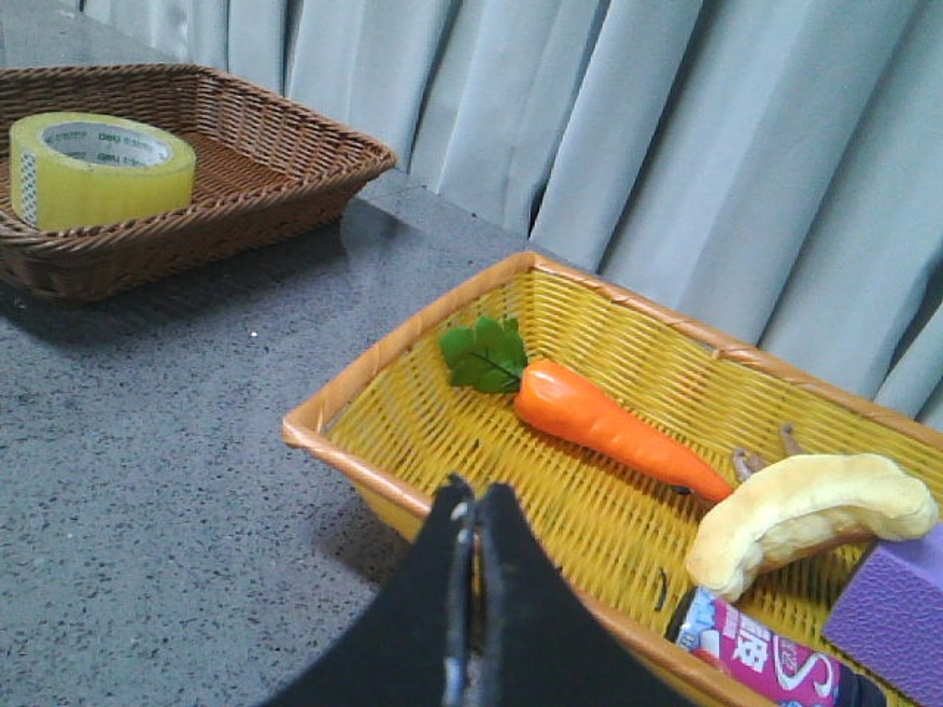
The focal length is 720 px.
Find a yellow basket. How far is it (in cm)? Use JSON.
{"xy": [441, 315], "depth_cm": 41.2}
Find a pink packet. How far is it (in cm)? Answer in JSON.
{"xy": [752, 648], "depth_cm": 28.5}
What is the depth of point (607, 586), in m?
0.352
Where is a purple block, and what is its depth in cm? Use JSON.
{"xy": [902, 603], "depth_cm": 33.5}
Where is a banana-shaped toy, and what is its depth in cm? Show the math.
Pixel: (803, 516)
Edges: (686, 555), (913, 477)
Size in pixels = √((913 − 686)² + (555 − 477)²) = 240 px
Physical size ≈ 11.1 cm
Depth = focal length × physical size ÷ size in pixels = 720 × 11.1 ÷ 240 = 33.3 cm
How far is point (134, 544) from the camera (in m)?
0.305
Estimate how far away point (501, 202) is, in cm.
72.2
